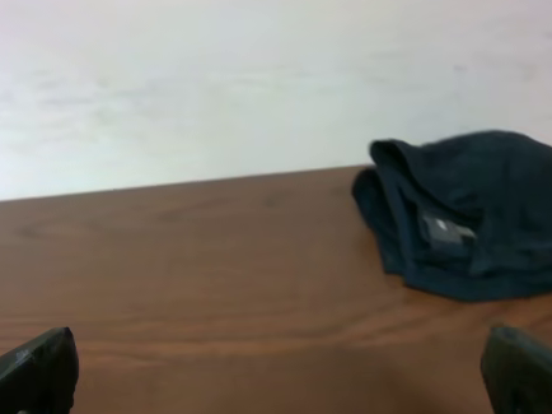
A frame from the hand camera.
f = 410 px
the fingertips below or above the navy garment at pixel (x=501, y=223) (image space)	below
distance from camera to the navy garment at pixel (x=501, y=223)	396mm
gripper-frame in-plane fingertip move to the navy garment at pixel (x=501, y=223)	right: 216mm; down: 107mm
